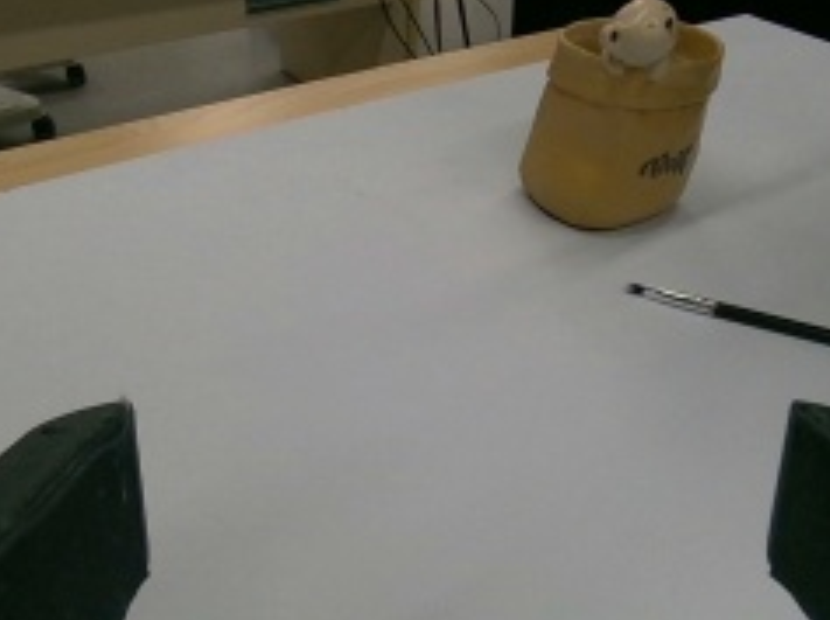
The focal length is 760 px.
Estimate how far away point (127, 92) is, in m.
2.039
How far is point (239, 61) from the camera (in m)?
2.237
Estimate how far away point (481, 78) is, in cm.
51.7
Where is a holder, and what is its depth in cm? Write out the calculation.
Location: (618, 120)
Edge pixels: (548, 83), (701, 131)
Apparent size = √((701 − 548)² + (131 − 83)²) = 160 px
Actual size ≈ 7.5 cm
Depth = focal length × actual size ÷ apparent size = 760 × 7.5 ÷ 160 = 35.6 cm
